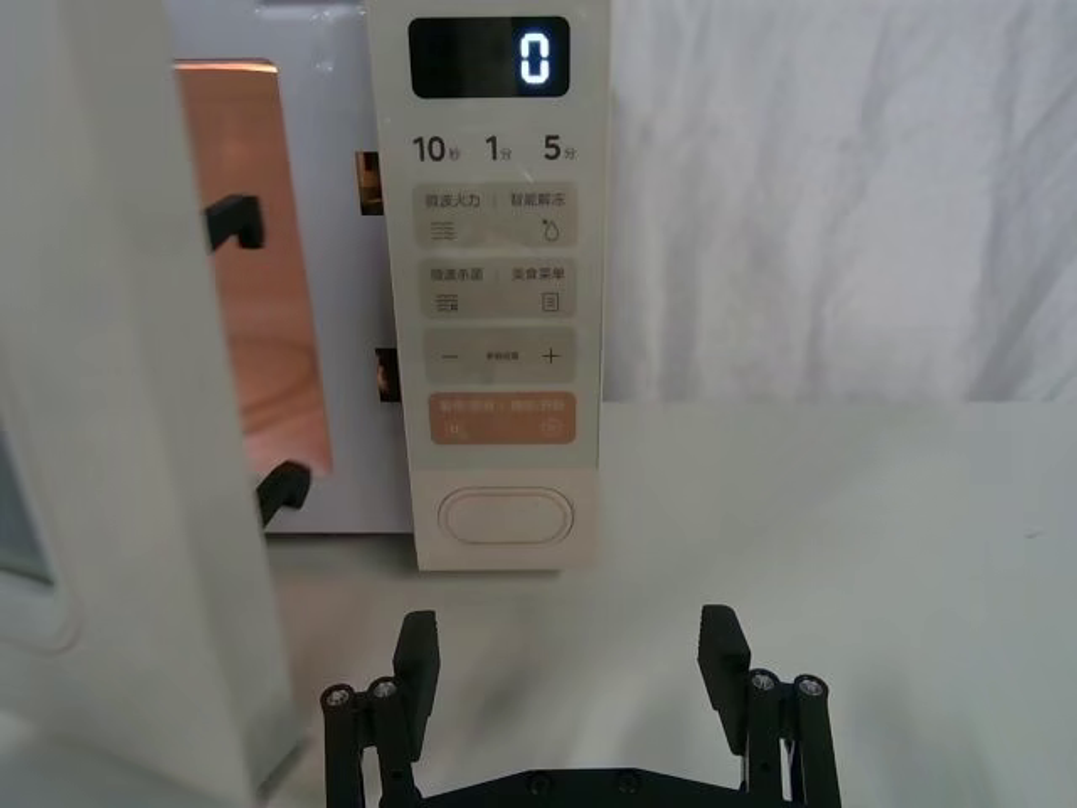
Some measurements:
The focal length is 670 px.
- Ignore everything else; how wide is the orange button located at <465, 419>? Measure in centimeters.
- 2.1 cm
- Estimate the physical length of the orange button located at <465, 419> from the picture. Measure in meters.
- 0.058 m
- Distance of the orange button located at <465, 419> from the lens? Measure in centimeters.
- 26.7 cm
